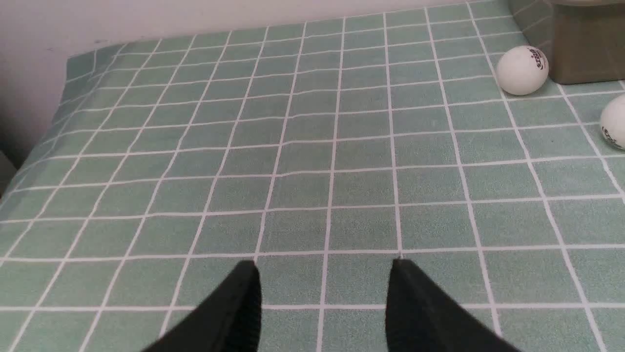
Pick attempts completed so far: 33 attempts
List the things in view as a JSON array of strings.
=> ["green surface with white grid lines", "two whitish round objects", "brown box-like object", "two dark gripper fingers", "pale wall"]
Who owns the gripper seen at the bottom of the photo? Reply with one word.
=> Unknown
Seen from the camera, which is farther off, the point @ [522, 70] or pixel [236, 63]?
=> Farther: pixel [236, 63]
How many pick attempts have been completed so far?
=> 33 attempts have been completed so far.
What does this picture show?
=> Two dark gripper fingers reach over a green surface marked with a white grid, with two whitish round objects and part of a brown box-like object near the upper right.
